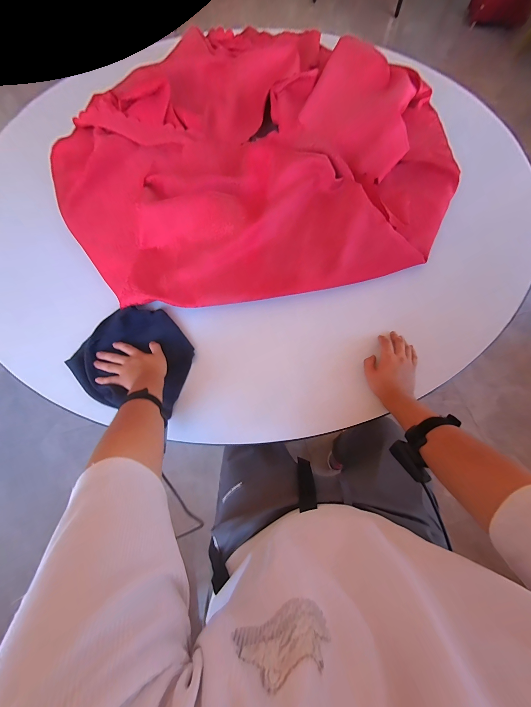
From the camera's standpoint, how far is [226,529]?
45.5 centimetres

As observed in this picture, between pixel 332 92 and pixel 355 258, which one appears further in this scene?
pixel 332 92

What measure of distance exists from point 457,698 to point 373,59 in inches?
53.03

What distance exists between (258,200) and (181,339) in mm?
406

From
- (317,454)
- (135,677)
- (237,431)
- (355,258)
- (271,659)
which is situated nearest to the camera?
(135,677)

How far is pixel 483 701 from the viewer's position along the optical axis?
14.1 cm

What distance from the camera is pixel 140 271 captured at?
1.958 ft

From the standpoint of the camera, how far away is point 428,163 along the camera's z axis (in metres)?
0.72

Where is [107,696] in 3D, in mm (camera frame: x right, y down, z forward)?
(-73, 157, 119)

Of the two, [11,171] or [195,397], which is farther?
[11,171]

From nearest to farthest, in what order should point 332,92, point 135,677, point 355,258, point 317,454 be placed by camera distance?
point 135,677
point 355,258
point 332,92
point 317,454

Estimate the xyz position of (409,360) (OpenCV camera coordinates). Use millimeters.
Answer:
(295, 14, 535)

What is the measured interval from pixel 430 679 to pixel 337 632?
54mm

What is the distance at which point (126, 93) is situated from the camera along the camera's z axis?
78.8cm

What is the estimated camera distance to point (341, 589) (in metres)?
0.23

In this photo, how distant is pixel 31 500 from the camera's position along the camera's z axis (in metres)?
1.22

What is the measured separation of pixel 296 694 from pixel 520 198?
1.28 m

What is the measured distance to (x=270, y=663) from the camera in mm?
154

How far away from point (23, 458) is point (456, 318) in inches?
79.23

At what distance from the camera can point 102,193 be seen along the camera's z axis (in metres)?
0.71

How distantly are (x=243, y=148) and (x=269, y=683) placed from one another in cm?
95.7

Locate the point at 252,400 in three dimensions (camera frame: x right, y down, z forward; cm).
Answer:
(-2.8, 10.3, 56.9)
